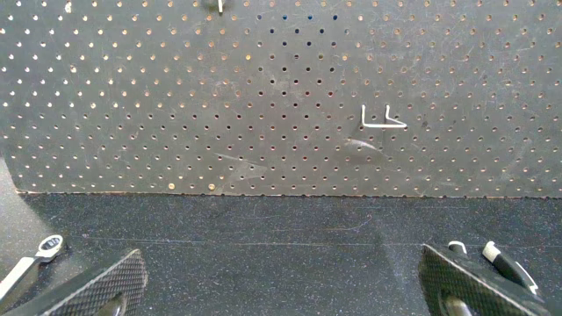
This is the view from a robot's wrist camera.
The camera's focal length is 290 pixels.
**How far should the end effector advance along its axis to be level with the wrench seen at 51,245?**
13.9 centimeters in the pointing direction.

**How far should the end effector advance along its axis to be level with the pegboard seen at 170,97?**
24.1 centimeters in the pointing direction.

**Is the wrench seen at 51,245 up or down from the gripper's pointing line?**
Go down.

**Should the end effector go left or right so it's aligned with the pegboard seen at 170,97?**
My answer: left.

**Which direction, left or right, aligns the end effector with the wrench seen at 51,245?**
Pretty sure it's left.

